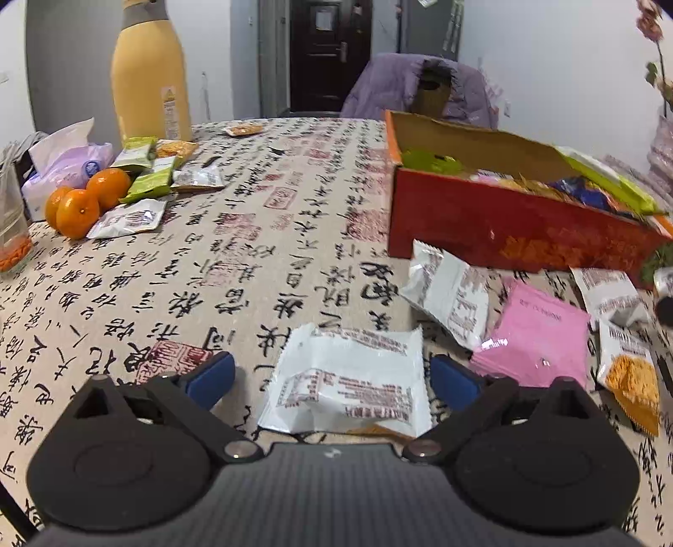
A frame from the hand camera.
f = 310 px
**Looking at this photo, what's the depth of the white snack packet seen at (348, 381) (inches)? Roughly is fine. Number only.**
5

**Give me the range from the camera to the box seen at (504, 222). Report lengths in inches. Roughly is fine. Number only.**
8

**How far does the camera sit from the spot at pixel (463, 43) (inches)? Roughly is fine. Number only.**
80

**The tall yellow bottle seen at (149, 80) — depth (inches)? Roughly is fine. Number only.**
14

